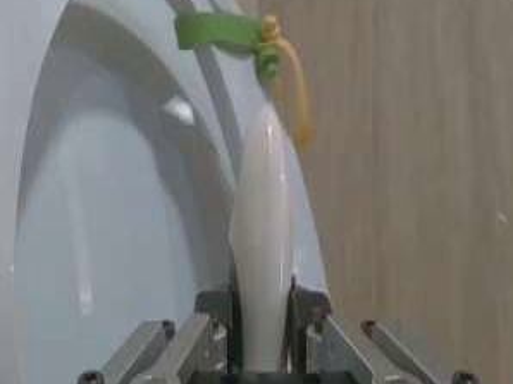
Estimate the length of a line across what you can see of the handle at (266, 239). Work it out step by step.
True size ≈ 2.1 cm
Edge pixels: (231, 239), (293, 239)
Size in the image = 293 - 231 = 62 px
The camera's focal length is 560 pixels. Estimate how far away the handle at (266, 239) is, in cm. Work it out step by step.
Depth = focal length × true size / size in the image = 560 × 2.1 / 62 = 19.0 cm
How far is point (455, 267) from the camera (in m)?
0.739
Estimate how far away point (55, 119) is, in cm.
44.3
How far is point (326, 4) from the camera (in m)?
1.007
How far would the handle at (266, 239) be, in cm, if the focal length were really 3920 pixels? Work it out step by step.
Depth = focal length × true size / size in the image = 3920 × 2.1 / 62 = 132.8 cm
